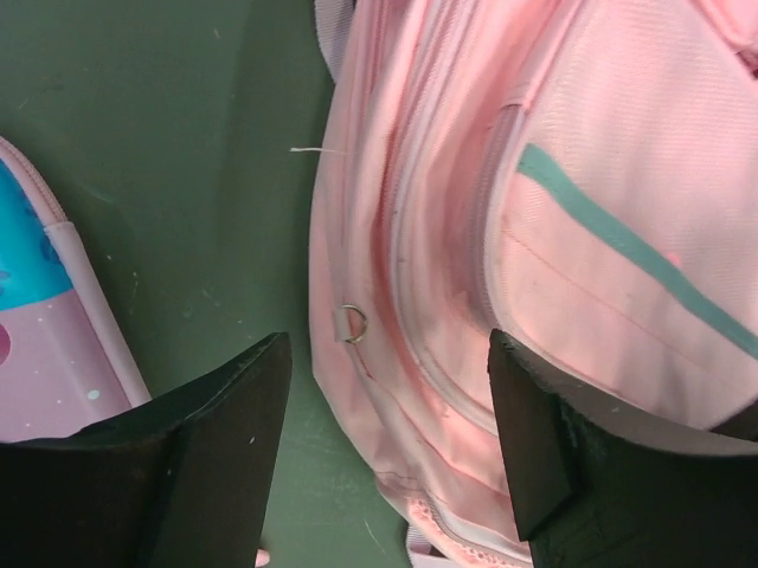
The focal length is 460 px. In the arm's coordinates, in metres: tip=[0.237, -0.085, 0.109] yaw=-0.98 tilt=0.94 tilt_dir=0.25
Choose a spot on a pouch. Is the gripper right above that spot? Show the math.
Pouch: at (47, 343)
Where the gripper would land: (367, 338)
Offset right in the picture: about -0.104 m
Offset up in the picture: about -0.001 m
Picture right, in the arm's axes = (cos(yaw), sin(yaw)) = (cos(-0.98), sin(-0.98)) = (0.557, -0.830)
Picture up, in the arm's axes = (-sin(yaw), cos(yaw)) = (0.830, 0.557)
Move = offset right * picture right + offset up * picture up = -0.104 * (0.557, -0.830) + (-0.001) * (0.830, 0.557) = (-0.059, 0.086) m
New position = tip + move = (0.237, -0.085) + (-0.059, 0.086) = (0.178, 0.001) m
Distance to move = sqrt((-0.059)^2 + 0.086^2) = 0.104 m
Lined up (within 0.02 m)? 0.104 >= 0.02, so no
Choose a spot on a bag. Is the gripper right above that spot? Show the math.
Bag: at (569, 237)
Where the gripper would land: (367, 338)
Offset right in the picture: about 0.079 m
Offset up in the picture: about 0.037 m
Picture right, in the arm's axes = (cos(yaw), sin(yaw)) = (cos(-0.98), sin(-0.98)) = (0.557, -0.830)
Picture up, in the arm's axes = (-sin(yaw), cos(yaw)) = (0.830, 0.557)
Move = offset right * picture right + offset up * picture up = 0.079 * (0.557, -0.830) + 0.037 * (0.830, 0.557) = (0.075, -0.045) m
New position = tip + move = (0.237, -0.085) + (0.075, -0.045) = (0.312, -0.130) m
Distance to move = sqrt(0.075^2 + (-0.045)^2) = 0.087 m
Lined up (within 0.02 m)? 0.087 >= 0.02, so no
